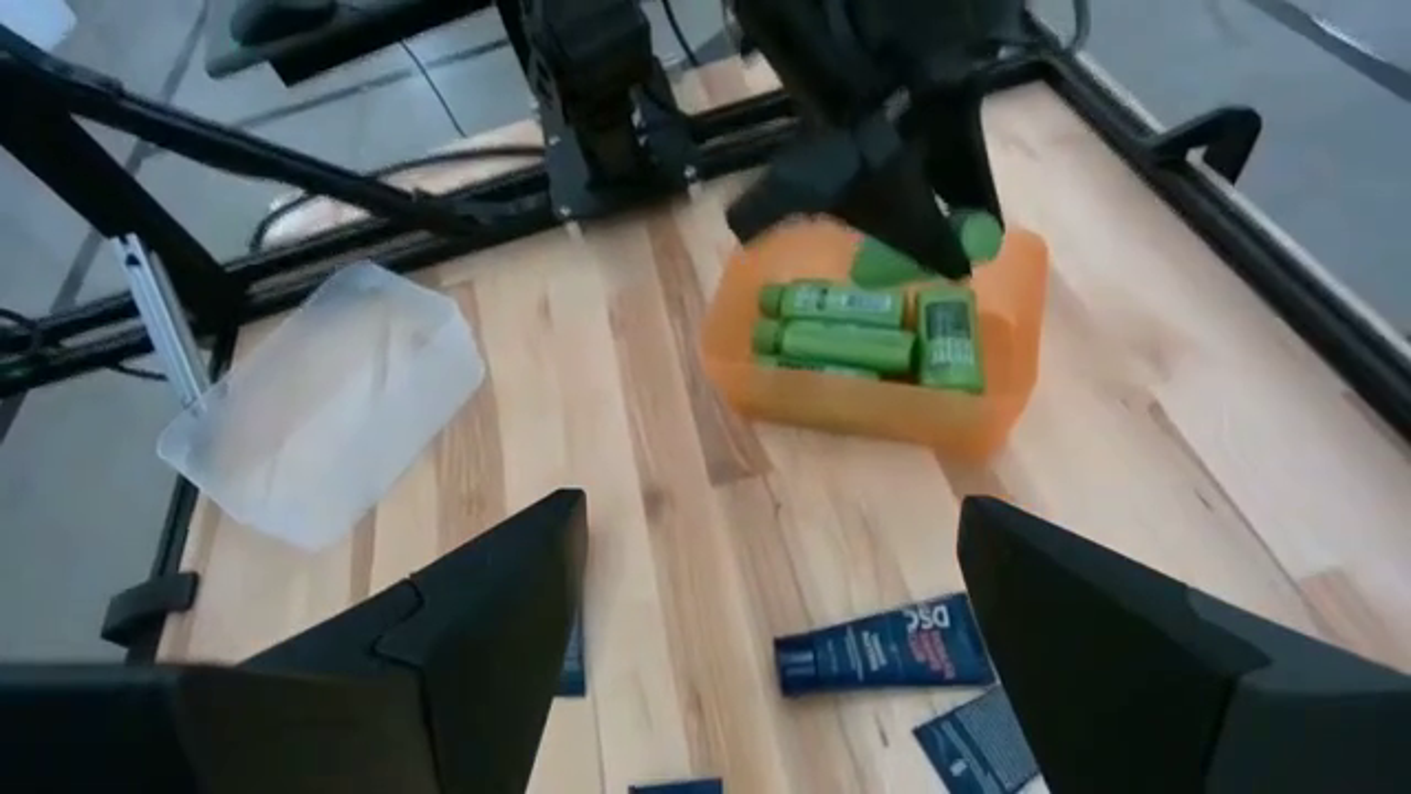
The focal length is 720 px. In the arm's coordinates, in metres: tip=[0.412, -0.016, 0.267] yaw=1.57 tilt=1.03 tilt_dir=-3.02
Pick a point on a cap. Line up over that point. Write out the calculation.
Cap: pixel (766, 329)
Going straight down, the gripper lands: below the image
Error right in the image ≈ -0.020 m
Error up in the image ≈ 0.270 m
Image right, in the arm's axes = (cos(yaw), sin(yaw)) = (cos(1.57), sin(1.57)) = (0.001, 1.000)
Image up, in the arm's axes = (-sin(yaw), cos(yaw)) = (-1.000, 0.001)
Move = error right × image right + error up × image up = -0.020 × (0.001, 1.000) + 0.270 × (-1.000, 0.001) = (-0.270, -0.020) m
Target = tip + move = (0.412, -0.016) + (-0.270, -0.020) = (0.142, -0.036) m
Length of the move = √((-0.270)² + (-0.020)²) = 0.271 m
Lined up to begin with (within 0.02 m)? 0.271 ≥ 0.02, so no
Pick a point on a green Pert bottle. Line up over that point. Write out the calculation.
Green Pert bottle: pixel (949, 323)
Going straight down, the gripper lands: below the image
Error right in the image ≈ 0.093 m
Error up in the image ≈ 0.253 m
Image right, in the arm's axes = (cos(yaw), sin(yaw)) = (cos(1.57), sin(1.57)) = (0.001, 1.000)
Image up, in the arm's axes = (-sin(yaw), cos(yaw)) = (-1.000, 0.001)
Move = error right × image right + error up × image up = 0.093 × (0.001, 1.000) + 0.253 × (-1.000, 0.001) = (-0.253, 0.093) m
Target = tip + move = (0.412, -0.016) + (-0.253, 0.093) = (0.159, 0.077) m
Length of the move = √((-0.253)² + 0.093²) = 0.270 m
Lined up to begin with (within 0.02 m)? 0.270 ≥ 0.02, so no
